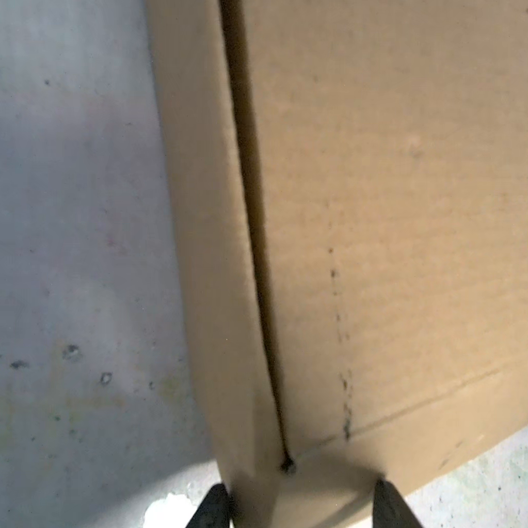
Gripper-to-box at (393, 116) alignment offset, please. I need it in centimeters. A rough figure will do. right 2 and up 9
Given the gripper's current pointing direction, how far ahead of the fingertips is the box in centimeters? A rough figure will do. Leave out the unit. 2
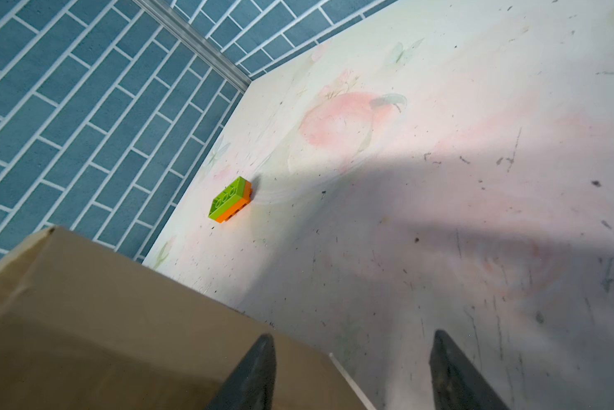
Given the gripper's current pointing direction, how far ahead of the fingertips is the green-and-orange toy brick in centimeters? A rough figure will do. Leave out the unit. 27
